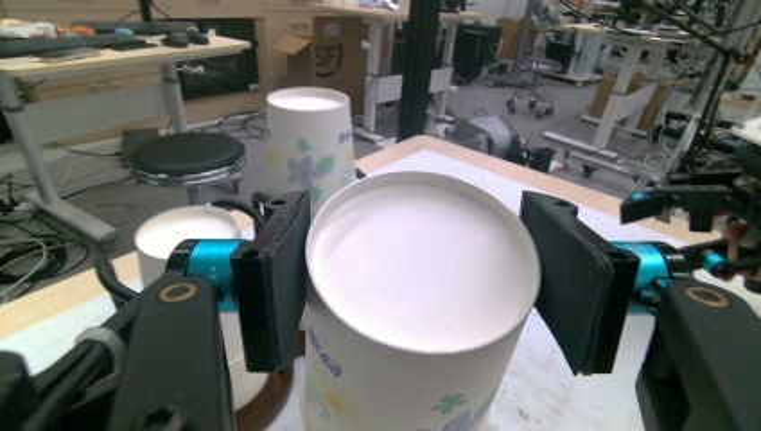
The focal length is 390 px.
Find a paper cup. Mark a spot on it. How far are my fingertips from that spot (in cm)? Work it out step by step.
Where the fingertips would meet: pixel (414, 241), depth ~ 11.4 cm
Paper cup: pixel (309, 142), depth ~ 24.0 cm
Ahead = object depth - fingertip depth = 24.0 - 11.4 = 12.6 cm
Right of the fingertips ~ -5.3 cm
Down from the fingertips ~ -5.2 cm
Total distance = sqrt(ahead**2 + right**2 + down**2) = sqrt(12.6**2 + (-5.3)**2 + (-5.2)**2) = 14.6 cm
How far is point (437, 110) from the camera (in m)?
2.94
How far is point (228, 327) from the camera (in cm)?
22.6
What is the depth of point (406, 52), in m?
1.39
